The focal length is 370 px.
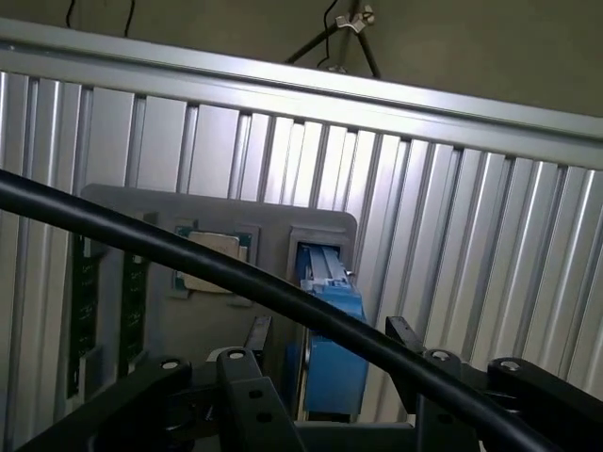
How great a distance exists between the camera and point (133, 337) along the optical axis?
0.27m

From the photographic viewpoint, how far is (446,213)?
28.3cm

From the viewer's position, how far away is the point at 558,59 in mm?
1112

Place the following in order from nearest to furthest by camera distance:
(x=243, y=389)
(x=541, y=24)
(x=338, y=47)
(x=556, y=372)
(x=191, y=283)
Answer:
(x=243, y=389), (x=191, y=283), (x=556, y=372), (x=338, y=47), (x=541, y=24)

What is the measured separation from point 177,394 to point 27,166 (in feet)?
0.89

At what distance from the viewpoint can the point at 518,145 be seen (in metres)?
0.28

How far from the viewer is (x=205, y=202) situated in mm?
273

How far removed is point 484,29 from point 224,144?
1.17 metres

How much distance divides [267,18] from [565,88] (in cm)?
92.9

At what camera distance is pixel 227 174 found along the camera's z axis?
27.7 cm

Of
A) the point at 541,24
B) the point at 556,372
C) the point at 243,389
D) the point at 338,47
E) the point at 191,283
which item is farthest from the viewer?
the point at 541,24

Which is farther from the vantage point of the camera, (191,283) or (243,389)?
(191,283)

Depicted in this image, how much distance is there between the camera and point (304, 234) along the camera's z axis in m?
0.25

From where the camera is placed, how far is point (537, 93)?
1.12 m

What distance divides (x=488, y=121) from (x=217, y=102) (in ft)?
0.66

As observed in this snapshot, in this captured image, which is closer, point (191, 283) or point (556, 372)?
point (191, 283)

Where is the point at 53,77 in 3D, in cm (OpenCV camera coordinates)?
(-18.3, -11.3, 27.1)

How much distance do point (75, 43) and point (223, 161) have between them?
0.14 metres

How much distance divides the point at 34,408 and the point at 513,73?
4.397 ft

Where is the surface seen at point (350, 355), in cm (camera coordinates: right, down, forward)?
(1.6, 4.2, 12.2)

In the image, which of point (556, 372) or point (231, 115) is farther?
point (556, 372)

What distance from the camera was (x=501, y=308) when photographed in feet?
0.95

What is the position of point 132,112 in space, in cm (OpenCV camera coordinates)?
(-12.6, -8.7, 27.4)
